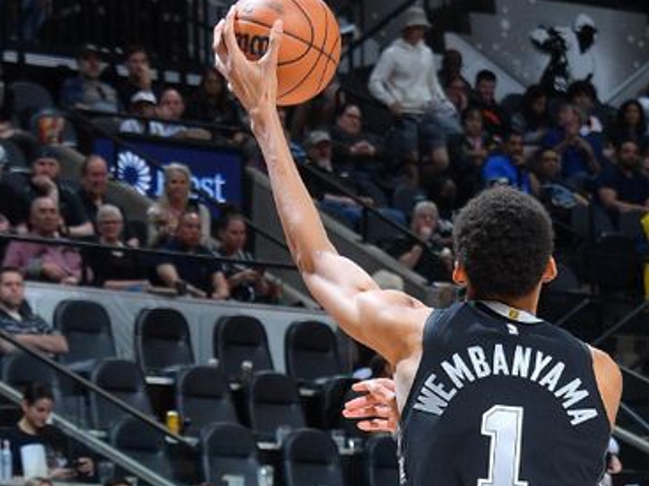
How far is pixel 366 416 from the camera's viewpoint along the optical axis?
5721 millimetres

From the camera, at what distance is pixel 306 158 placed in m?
20.4

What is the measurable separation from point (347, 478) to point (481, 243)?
10.4 meters

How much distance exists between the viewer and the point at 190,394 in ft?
52.7

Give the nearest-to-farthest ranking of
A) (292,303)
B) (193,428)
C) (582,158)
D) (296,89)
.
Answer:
(296,89) < (193,428) < (292,303) < (582,158)

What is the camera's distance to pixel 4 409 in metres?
14.5

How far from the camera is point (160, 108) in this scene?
20008 millimetres

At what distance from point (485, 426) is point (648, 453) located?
456 inches

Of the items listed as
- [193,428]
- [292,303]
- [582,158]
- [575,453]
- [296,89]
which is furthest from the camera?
[582,158]

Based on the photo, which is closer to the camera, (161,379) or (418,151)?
(161,379)

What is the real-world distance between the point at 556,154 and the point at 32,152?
16.9 feet

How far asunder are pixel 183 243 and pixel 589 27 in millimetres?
8772

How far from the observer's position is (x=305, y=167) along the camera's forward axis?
20199 mm

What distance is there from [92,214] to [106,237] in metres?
0.53

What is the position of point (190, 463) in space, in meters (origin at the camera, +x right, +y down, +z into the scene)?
(-0.84, 1.38, 15.02)

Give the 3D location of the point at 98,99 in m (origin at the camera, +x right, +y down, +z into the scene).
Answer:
(-1.85, -1.17, 19.86)

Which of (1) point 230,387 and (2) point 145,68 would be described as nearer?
(1) point 230,387

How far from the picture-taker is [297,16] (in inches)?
255

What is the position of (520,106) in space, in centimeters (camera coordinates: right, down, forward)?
(190, -132, 2331)

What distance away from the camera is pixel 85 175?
18.0 meters

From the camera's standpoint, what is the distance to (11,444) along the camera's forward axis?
14.4 metres

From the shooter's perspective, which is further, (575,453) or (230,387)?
(230,387)

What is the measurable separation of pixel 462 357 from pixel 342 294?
38 cm
